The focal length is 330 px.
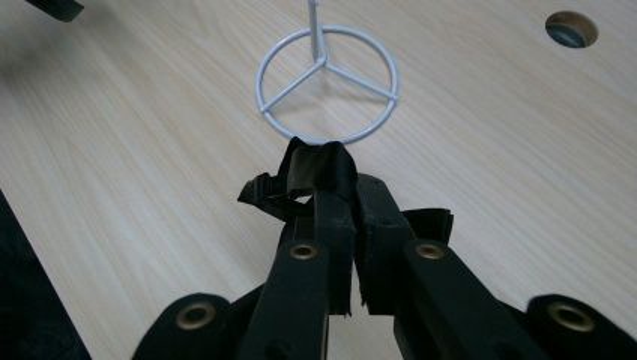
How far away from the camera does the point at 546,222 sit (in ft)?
0.86

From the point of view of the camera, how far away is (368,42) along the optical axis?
33.4 cm

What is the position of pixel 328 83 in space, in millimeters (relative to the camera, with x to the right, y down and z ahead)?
(10, -94, 318)

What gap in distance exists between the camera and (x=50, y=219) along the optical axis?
10.96 inches

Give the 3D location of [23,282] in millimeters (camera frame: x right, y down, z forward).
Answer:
(-260, 91, 286)

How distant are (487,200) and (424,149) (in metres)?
0.07

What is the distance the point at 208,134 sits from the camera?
0.30 meters

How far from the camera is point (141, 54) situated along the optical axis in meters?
0.34

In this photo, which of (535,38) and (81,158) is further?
(535,38)

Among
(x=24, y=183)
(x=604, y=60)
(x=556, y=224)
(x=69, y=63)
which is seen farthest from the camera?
(x=69, y=63)

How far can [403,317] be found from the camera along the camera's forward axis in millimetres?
74

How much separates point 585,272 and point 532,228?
4.6cm

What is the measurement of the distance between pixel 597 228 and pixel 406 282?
27.8 centimetres

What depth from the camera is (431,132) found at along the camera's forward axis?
29.4 centimetres

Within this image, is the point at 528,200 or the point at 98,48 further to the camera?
the point at 98,48

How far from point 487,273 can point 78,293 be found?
12.50 inches

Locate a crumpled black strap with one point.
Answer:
(314, 165)

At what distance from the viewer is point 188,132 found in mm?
304
